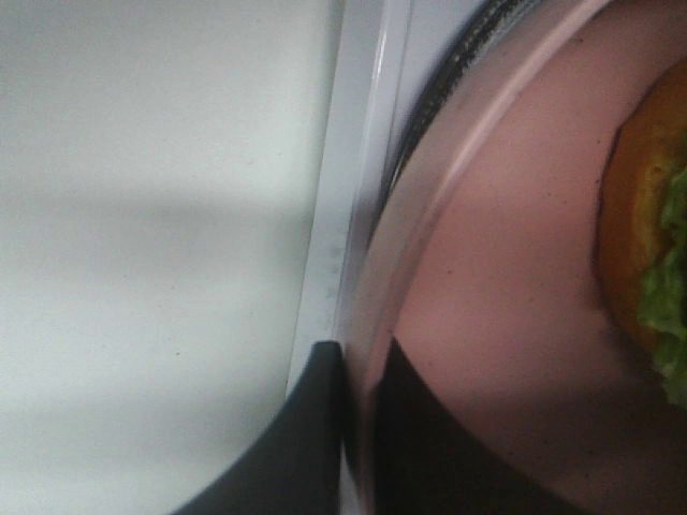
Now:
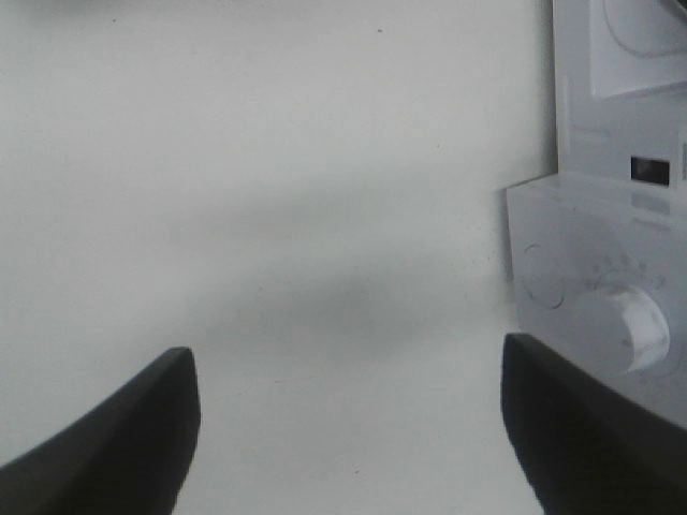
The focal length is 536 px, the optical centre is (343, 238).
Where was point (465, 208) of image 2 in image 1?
out of view
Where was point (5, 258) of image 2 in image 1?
out of view
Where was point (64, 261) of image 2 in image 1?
out of view
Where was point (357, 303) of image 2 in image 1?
out of view
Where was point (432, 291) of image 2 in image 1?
out of view
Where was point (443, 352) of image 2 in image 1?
out of view
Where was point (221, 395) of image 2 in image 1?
out of view
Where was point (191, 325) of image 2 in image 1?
out of view
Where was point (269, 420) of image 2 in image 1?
out of view
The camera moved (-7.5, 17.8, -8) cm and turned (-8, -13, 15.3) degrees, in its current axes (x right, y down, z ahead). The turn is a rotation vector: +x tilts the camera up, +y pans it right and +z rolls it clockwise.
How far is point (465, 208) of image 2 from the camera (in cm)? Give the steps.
Same point in image 1: out of view, so can't triangulate
Estimated depth ≈ 32.4 cm
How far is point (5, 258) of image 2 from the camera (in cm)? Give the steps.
Same point in image 1: out of view, so can't triangulate
Estimated depth ≈ 26.6 cm
